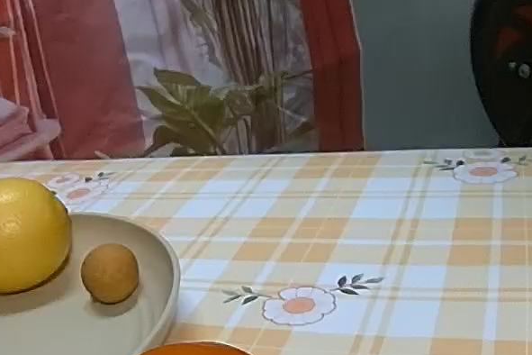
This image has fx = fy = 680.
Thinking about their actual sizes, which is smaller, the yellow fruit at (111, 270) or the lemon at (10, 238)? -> yellow fruit
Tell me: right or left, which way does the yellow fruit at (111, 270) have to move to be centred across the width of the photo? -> right
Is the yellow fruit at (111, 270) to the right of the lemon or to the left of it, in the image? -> right
